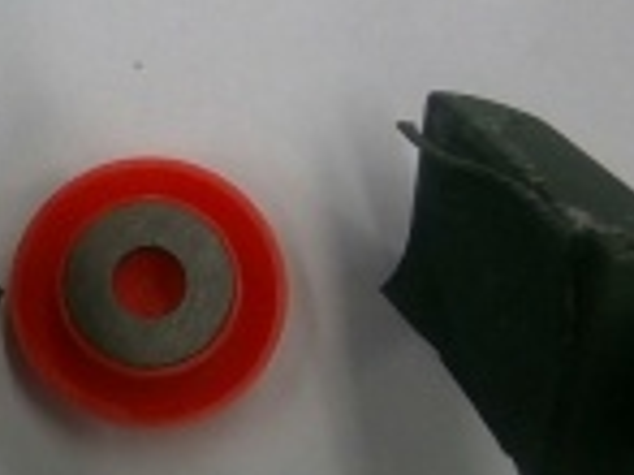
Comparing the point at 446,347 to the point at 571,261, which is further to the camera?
the point at 446,347

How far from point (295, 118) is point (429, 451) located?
0.133ft

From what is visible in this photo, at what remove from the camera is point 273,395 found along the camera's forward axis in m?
0.104

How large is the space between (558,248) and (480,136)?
0.69 inches

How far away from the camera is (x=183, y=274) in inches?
3.88

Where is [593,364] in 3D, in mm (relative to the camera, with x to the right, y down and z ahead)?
(20, 9, 75)

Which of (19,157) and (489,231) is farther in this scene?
(19,157)

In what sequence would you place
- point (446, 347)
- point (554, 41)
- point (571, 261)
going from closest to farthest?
point (571, 261) < point (446, 347) < point (554, 41)

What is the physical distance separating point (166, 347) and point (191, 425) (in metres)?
0.012

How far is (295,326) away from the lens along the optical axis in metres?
0.106

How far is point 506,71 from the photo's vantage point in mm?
121

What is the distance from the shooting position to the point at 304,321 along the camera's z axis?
10.7 centimetres

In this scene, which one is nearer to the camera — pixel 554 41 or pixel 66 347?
pixel 66 347

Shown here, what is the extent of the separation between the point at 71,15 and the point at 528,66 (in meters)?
0.057

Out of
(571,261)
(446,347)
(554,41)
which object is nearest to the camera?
(571,261)

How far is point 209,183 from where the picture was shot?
10.1 centimetres

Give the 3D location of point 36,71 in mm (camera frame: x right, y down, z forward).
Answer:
(-34, -20, 110)

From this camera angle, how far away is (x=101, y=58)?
0.112m

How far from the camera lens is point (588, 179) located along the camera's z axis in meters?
0.083

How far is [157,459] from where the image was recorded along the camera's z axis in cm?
10.0

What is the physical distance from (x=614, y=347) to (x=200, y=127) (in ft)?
0.182

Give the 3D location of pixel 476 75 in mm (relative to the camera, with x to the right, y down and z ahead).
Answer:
(19, -20, 120)
